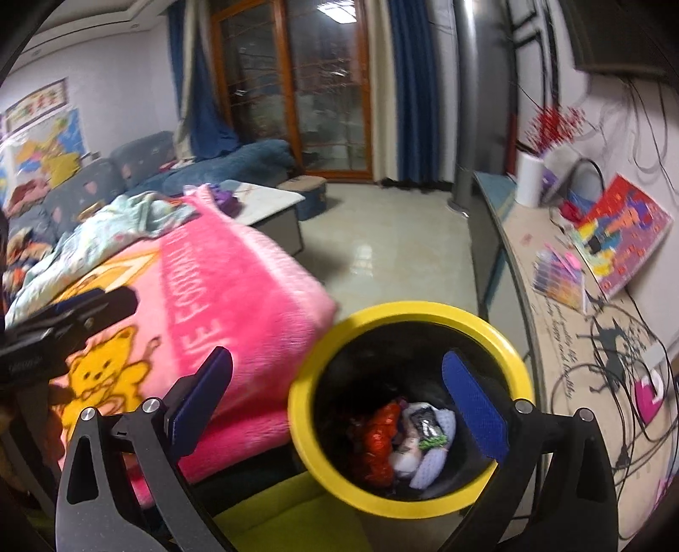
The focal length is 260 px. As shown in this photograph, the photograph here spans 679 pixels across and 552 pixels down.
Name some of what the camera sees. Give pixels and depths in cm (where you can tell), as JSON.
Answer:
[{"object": "sofa", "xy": [127, 170], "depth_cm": 191.7}, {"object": "long side table", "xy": [548, 340], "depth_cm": 33.8}, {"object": "pink blanket", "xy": [238, 280], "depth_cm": 34.1}, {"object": "paper roll", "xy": [531, 178], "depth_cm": 69.1}, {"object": "yellow-green cloth", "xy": [297, 518]}]

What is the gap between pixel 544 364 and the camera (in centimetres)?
30.5

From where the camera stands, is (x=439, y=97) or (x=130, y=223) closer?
(x=130, y=223)

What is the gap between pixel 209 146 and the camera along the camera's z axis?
2118 millimetres

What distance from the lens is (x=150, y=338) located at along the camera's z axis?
0.869 feet

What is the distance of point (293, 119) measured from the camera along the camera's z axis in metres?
2.155

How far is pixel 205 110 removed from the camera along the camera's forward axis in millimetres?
2003

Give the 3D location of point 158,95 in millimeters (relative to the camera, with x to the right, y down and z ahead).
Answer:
(-2292, -2346, 2100)

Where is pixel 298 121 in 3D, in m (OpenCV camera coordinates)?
(-0.383, -1.544, 2.216)

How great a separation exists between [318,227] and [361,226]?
27.8cm

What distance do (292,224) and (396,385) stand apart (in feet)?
2.590

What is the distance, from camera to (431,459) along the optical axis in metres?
0.323

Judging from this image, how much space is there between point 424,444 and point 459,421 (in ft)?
0.227

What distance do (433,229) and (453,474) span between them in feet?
4.744

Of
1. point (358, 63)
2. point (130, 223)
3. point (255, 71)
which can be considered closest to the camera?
point (130, 223)

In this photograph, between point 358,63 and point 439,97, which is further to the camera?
point 358,63

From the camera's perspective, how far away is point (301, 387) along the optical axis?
0.264 m

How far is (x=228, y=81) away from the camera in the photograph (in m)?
2.052
